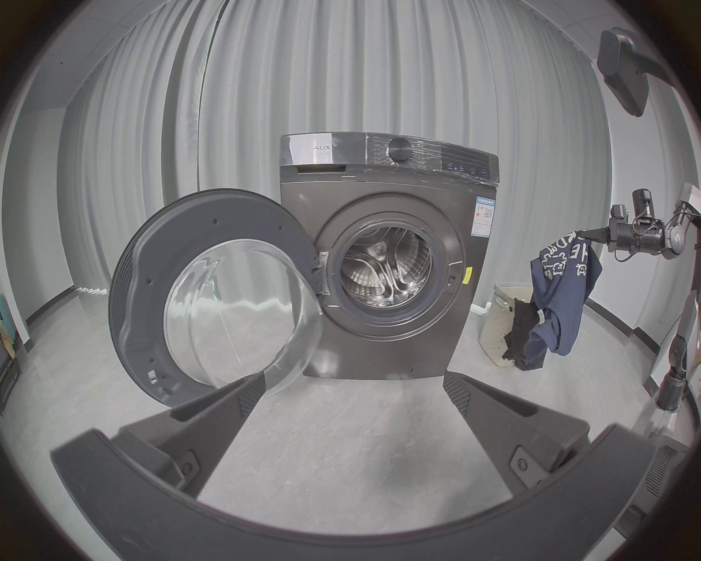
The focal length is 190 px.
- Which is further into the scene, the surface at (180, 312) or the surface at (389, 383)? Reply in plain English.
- Looking at the surface at (180, 312) and the surface at (389, 383), the one further back is the surface at (389, 383).
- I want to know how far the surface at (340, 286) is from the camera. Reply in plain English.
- From the lens, the surface at (340, 286) is about 55.7 cm away.
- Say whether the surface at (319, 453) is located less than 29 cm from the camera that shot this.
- nope
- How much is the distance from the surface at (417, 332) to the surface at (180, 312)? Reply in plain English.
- Straight-line distance, the surface at (417, 332) to the surface at (180, 312): 63.0 cm.
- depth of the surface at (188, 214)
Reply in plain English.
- The distance between the camera and the surface at (188, 214) comes out to 20.9 cm.
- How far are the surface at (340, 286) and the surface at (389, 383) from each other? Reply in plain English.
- Taking depth into account, the surface at (340, 286) and the surface at (389, 383) are 47.7 cm apart.
